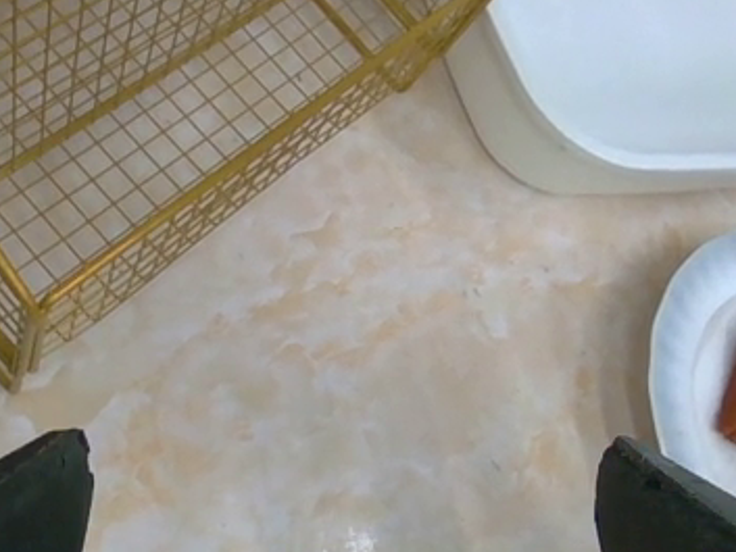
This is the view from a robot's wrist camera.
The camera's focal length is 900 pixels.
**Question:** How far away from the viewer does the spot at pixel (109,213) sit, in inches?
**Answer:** 15.8

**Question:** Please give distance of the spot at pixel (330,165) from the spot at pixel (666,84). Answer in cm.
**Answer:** 23.6

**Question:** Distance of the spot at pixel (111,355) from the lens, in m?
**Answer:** 0.380

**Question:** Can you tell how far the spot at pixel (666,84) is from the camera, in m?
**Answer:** 0.564

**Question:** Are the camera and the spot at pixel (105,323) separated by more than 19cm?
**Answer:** Yes.

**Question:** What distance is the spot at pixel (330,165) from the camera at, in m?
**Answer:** 0.455

